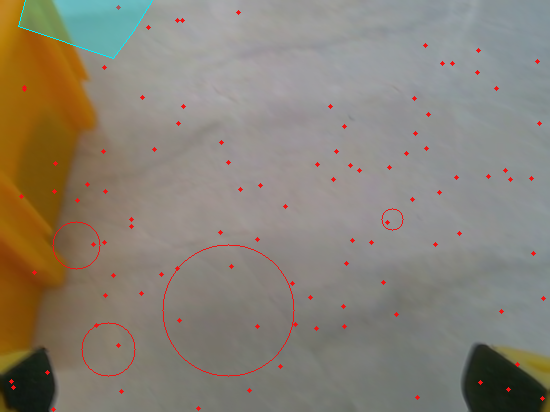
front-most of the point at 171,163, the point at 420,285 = the point at 420,285
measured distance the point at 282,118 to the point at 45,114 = 11.5 centimetres
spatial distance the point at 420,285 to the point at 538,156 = 9.7 centimetres
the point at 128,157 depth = 21.1 centimetres
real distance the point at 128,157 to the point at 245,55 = 9.9 centimetres
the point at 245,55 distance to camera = 25.6 centimetres
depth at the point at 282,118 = 22.6 centimetres
